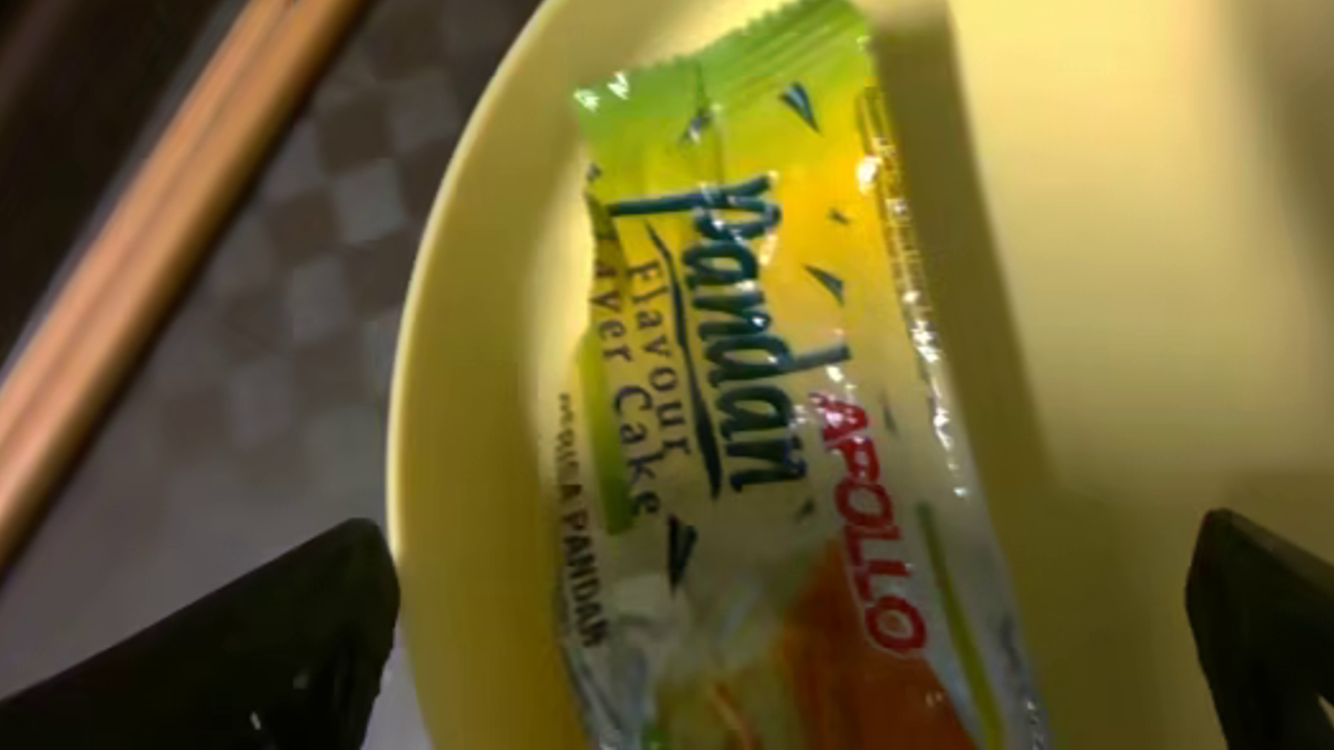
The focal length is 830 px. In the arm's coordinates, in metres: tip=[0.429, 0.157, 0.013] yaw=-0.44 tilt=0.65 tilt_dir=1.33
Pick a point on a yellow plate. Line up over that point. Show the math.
Yellow plate: at (1246, 95)
Going straight down, the gripper lands at: (799, 566)
Offset right in the image ≈ 0.065 m
Offset up in the image ≈ 0.066 m
Image right, in the arm's axes = (cos(yaw), sin(yaw)) = (cos(-0.44), sin(-0.44)) = (0.905, -0.426)
Image up, in the arm's axes = (-sin(yaw), cos(yaw)) = (0.426, 0.905)
Move = offset right × image right + offset up × image up = 0.065 × (0.905, -0.426) + 0.066 × (0.426, 0.905) = (0.087, 0.032) m
New position = tip + move = (0.429, 0.157) + (0.087, 0.032) = (0.516, 0.189) m
Distance to move = √(0.087² + 0.032²) = 0.093 m
Lined up already (within 0.02 m)? 0.093 ≥ 0.02, so no
